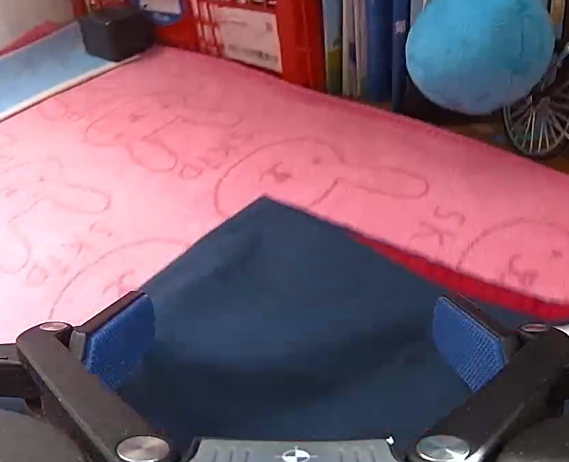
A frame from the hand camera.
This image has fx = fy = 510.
### Could you estimate how far the point at (158, 391) is from the camera?
Maybe 167 mm.

### Is it the point at (317, 163) or the point at (435, 270) that's closer to the camera?
The point at (435, 270), by the look of it.

### In three-dimensional space, how far apart are the point at (158, 391) and the point at (354, 392)?
They're about 66 mm apart.

### Estimate the distance between the camera and the point at (354, 392).
It's about 161 mm away.

### What's the distance from my viewpoint to the point at (446, 13)?
Looks like 218 mm.

### Figure out whether the point at (495, 187) or the point at (28, 455) is nearer the camera.
The point at (28, 455).

